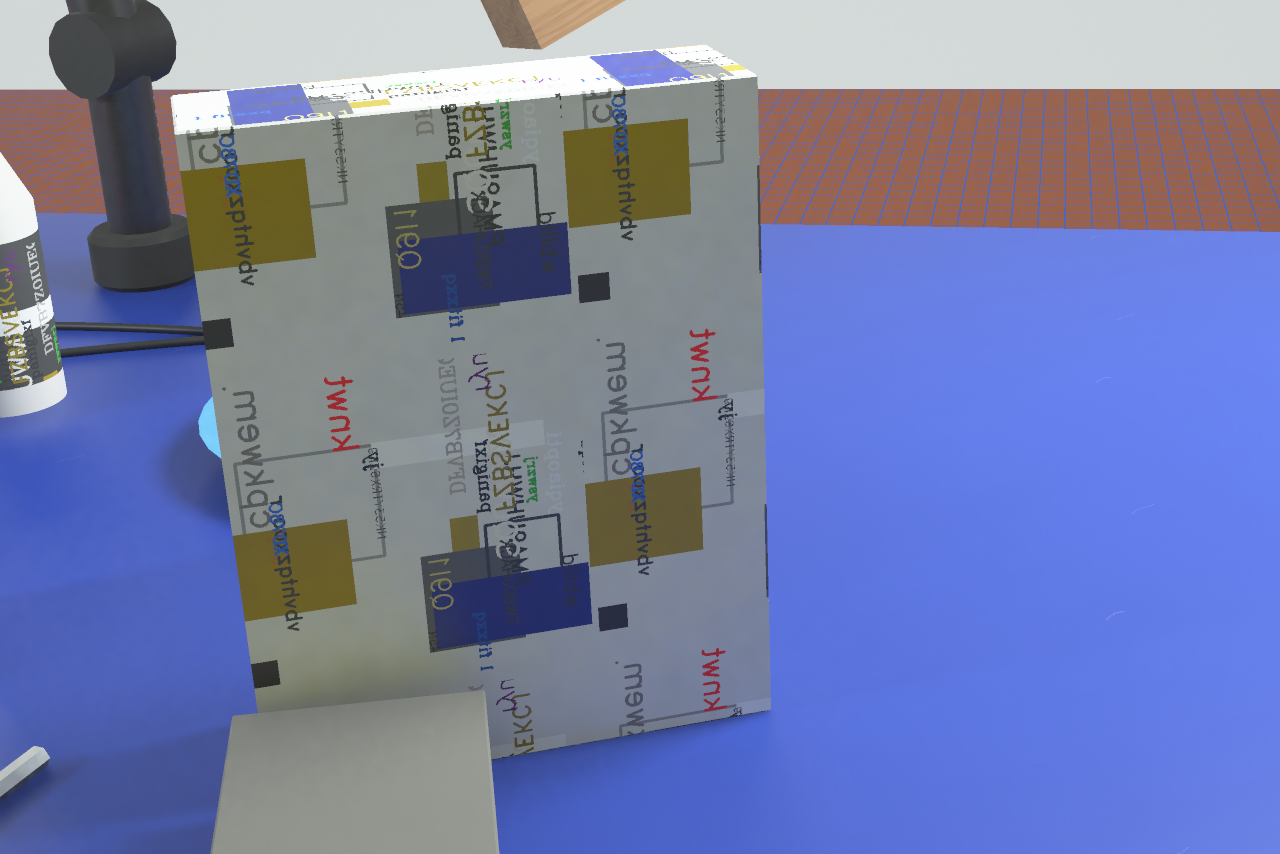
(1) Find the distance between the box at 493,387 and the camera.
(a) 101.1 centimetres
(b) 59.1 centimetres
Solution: b
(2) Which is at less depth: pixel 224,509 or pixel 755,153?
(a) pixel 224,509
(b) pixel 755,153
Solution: b
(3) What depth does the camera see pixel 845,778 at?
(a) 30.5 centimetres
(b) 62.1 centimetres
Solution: b
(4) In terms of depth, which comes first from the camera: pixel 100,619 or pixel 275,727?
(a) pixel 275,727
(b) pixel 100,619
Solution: a
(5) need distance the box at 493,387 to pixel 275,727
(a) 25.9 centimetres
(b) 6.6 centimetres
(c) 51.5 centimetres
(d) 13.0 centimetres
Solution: d
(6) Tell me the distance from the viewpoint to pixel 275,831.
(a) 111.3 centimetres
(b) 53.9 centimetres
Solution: b
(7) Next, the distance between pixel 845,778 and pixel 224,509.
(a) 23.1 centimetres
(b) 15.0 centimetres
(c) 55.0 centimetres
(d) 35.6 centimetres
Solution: d
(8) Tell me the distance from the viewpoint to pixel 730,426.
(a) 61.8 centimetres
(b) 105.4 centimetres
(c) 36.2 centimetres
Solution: a
